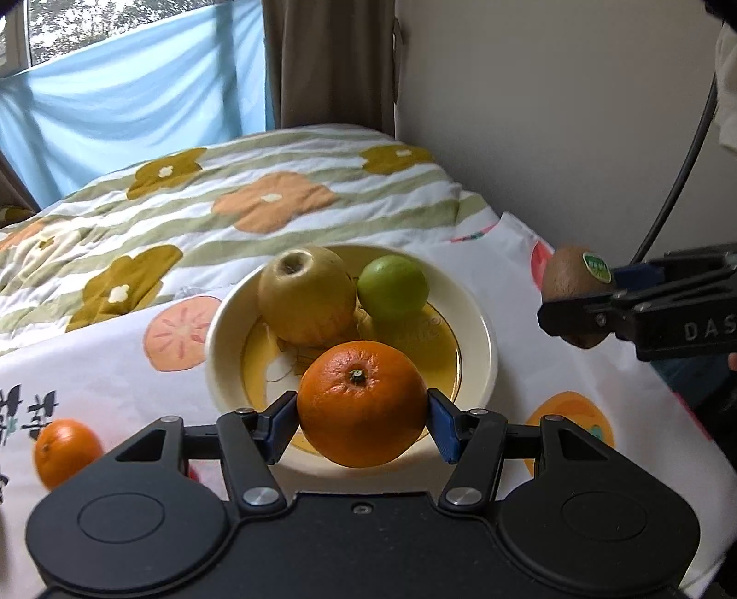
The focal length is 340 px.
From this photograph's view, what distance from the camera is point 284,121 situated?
3.993 ft

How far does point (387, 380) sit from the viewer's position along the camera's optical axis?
0.416 ft

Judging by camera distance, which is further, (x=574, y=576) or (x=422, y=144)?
(x=422, y=144)

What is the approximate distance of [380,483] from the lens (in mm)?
195

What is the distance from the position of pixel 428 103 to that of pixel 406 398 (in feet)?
4.106

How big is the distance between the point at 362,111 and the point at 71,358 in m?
1.417

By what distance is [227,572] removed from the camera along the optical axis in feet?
0.133

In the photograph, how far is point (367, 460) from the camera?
0.129 metres

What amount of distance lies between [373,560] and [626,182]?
0.803 metres

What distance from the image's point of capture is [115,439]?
0.651 feet

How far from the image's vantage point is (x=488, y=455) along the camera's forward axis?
0.077 meters

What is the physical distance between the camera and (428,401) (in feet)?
0.437

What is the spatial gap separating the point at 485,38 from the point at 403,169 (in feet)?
1.613

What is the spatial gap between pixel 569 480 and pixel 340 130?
1280 millimetres

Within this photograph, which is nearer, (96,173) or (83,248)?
(83,248)

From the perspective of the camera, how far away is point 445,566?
0.044m

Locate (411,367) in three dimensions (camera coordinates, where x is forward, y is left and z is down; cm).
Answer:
(13.5, -1.9, 1.9)

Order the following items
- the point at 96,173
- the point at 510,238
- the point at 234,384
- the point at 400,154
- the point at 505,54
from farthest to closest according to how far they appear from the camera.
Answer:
the point at 96,173 → the point at 400,154 → the point at 505,54 → the point at 510,238 → the point at 234,384

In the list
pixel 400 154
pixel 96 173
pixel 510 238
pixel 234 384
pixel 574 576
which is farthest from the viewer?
pixel 96 173

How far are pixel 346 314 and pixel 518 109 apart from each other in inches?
33.20

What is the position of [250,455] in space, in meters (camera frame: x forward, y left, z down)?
(0.079, 0.028, 0.034)

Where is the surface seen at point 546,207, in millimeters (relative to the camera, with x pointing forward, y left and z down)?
(776, -481, -295)

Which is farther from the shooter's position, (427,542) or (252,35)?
(252,35)
